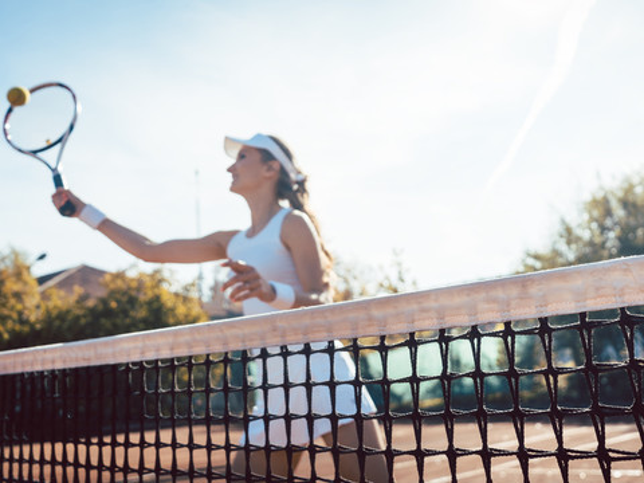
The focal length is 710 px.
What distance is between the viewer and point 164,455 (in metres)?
9.74

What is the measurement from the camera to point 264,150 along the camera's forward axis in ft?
10.6

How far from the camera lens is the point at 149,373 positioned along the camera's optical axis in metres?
14.9

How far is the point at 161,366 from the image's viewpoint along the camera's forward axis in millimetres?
2577

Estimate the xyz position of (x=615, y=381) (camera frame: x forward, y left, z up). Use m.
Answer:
(15.26, -6.46, -3.09)

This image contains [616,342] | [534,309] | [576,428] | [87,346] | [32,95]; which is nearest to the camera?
[534,309]

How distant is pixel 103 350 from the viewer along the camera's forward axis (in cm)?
273

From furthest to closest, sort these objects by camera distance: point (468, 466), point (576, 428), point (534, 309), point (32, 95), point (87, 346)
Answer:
1. point (576, 428)
2. point (468, 466)
3. point (32, 95)
4. point (87, 346)
5. point (534, 309)

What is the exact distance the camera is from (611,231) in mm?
18089

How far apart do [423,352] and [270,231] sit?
1258cm

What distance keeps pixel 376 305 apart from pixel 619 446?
6.93 metres

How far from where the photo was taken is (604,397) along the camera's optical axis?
1532 cm

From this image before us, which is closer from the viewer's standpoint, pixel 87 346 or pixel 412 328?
pixel 412 328

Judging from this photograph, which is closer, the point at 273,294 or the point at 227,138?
the point at 273,294

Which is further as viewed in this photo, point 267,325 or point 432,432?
point 432,432

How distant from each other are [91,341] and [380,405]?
14359mm

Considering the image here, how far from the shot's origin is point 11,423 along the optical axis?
10.1 ft

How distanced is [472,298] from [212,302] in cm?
3268

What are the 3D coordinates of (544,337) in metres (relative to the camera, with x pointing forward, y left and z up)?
(1.56, -0.50, -0.22)

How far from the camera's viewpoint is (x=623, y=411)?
4.70 feet

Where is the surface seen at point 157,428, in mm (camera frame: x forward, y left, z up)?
(2483, 567, -648)

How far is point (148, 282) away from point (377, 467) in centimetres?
1650

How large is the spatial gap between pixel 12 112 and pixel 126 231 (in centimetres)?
146
